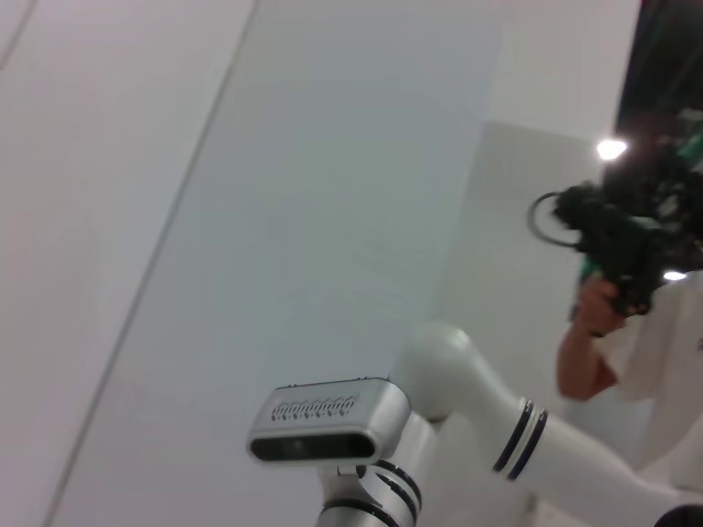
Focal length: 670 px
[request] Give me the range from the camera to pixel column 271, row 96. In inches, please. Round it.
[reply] ~40 inches
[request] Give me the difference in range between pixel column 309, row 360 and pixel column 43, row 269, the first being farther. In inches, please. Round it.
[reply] ~7 inches
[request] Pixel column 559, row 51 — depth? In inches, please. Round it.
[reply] ~82 inches
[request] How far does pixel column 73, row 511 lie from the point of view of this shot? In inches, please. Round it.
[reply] ~35 inches
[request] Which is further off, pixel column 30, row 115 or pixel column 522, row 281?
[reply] pixel column 522, row 281
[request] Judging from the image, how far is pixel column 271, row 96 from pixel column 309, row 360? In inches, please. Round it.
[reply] ~16 inches
